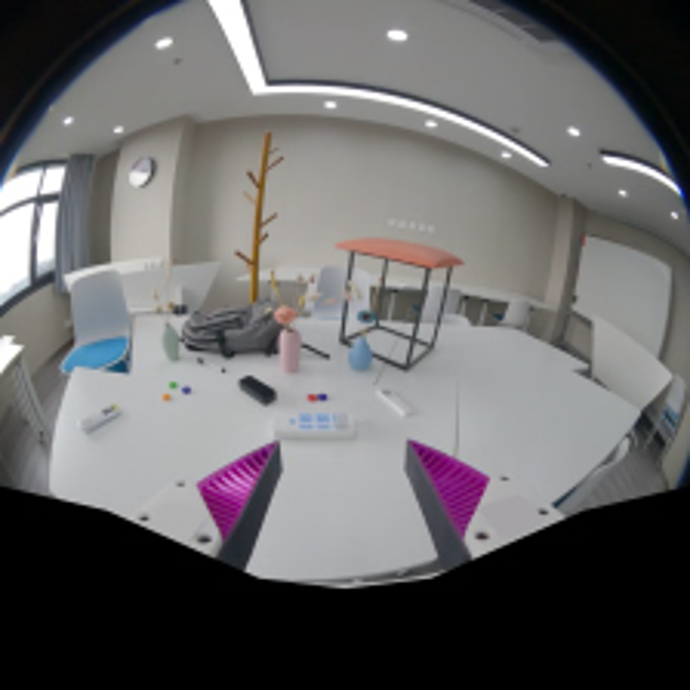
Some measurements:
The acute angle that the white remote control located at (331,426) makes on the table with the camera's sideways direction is 7°.
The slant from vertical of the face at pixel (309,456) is 90°.
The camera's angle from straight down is 66°.
